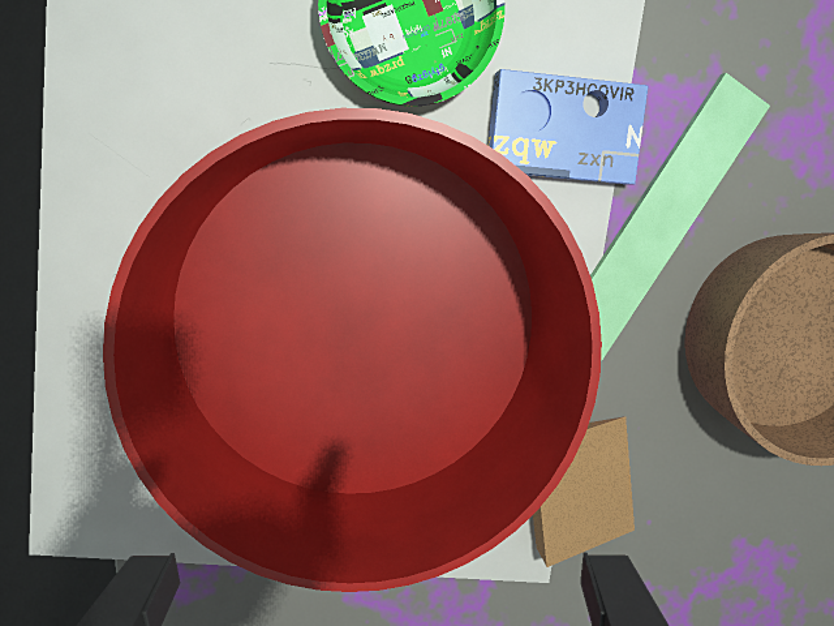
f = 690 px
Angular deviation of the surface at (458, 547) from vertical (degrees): 0
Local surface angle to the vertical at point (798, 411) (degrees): 90
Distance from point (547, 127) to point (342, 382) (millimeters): 193
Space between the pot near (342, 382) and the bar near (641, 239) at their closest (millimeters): 12
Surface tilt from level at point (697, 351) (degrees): 84
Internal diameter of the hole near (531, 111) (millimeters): 24
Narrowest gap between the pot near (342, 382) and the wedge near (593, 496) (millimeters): 15
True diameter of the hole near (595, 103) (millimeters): 15
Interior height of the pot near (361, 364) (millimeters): 94
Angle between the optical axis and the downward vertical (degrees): 12
